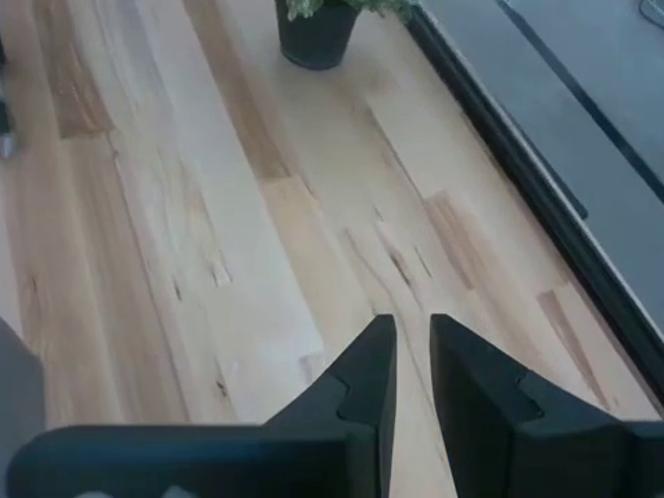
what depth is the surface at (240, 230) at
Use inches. 14.0 in.
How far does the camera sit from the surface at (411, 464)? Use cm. 28.8 cm.
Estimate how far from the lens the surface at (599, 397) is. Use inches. 12.7 in.
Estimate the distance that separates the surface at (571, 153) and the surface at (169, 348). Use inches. 69.9 in.
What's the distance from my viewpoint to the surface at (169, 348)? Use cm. 30.6 cm.
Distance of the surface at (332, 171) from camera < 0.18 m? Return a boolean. False
